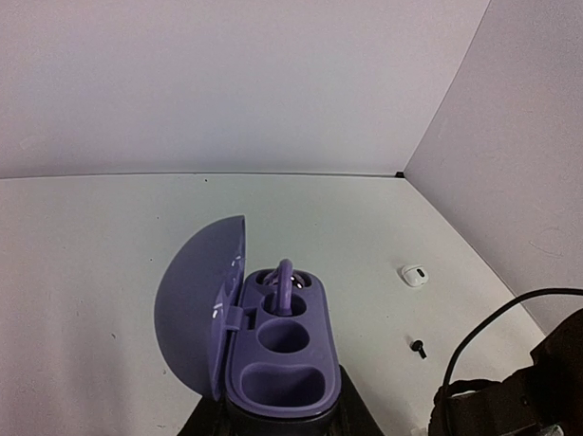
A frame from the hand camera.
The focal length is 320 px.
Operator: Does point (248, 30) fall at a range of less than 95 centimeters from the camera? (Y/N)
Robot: Y
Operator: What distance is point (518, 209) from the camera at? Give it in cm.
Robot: 67.8 centimeters
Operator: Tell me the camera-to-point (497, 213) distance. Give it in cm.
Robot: 73.3 centimeters
